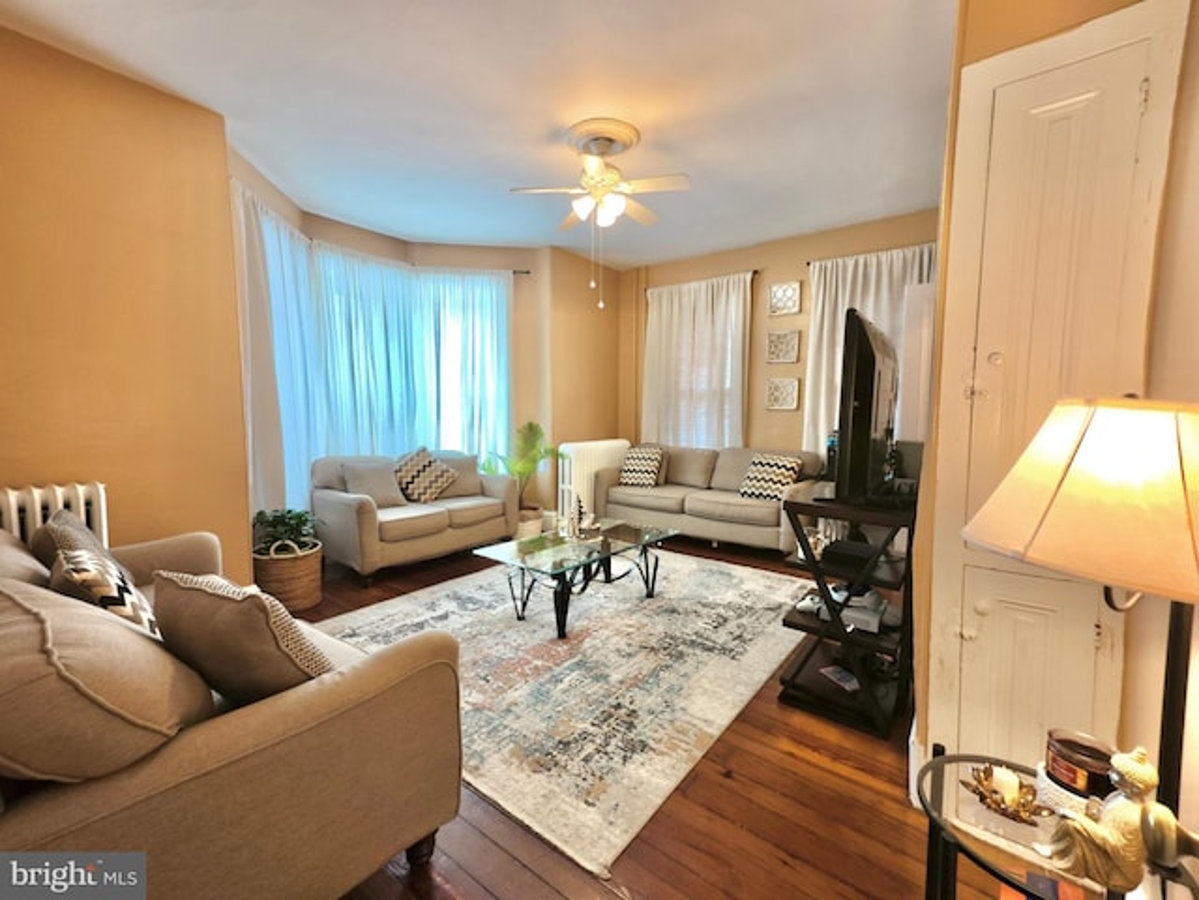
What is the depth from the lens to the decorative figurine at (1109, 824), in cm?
74.6
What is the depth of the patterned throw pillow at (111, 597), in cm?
121.6
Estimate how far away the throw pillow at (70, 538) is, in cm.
159.3
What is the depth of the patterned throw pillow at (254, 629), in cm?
102.2
